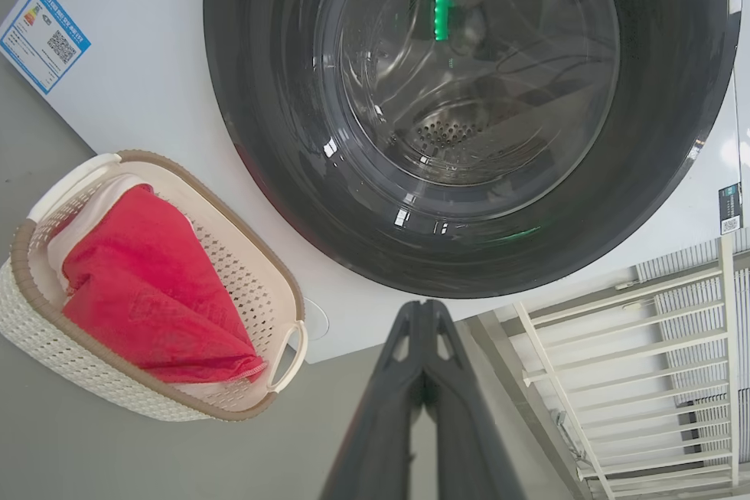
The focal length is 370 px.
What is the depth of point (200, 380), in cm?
44.5
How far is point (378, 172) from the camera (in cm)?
46.8
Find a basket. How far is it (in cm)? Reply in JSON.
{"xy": [28, 298], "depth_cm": 30.1}
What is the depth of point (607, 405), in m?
1.907
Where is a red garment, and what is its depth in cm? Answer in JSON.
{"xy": [151, 303], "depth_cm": 40.1}
